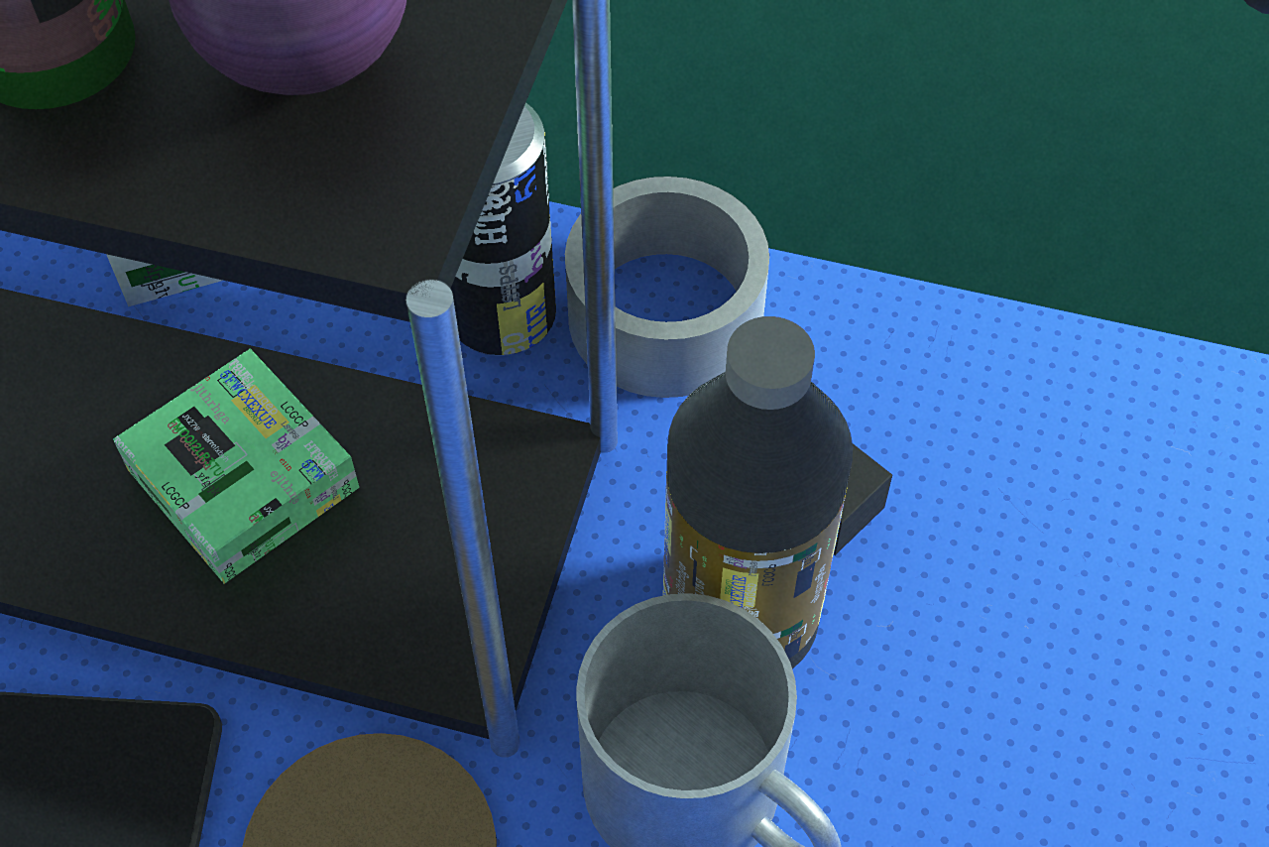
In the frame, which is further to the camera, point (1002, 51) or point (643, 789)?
point (1002, 51)

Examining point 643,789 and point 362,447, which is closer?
point 643,789

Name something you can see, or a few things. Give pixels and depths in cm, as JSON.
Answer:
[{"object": "box", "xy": [237, 464], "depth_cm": 75.4}]

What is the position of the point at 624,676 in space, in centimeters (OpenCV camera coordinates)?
(-0.4, 10.3, 70.5)

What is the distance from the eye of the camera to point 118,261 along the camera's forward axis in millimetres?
821

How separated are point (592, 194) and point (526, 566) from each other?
18.7 centimetres

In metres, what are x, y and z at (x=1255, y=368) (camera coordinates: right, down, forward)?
(0.297, -0.026, 0.830)

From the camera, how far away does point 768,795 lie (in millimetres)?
639

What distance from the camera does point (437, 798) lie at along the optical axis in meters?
0.71

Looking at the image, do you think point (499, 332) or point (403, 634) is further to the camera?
point (499, 332)

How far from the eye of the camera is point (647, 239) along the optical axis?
0.86m

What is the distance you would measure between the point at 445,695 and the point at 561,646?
57mm

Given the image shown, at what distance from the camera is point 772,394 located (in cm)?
58.6

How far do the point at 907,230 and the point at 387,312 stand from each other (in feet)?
3.05

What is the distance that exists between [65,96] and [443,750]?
0.34 m

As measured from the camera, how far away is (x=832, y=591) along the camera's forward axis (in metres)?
0.77

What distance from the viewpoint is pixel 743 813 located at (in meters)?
0.65

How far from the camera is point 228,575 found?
0.75 metres
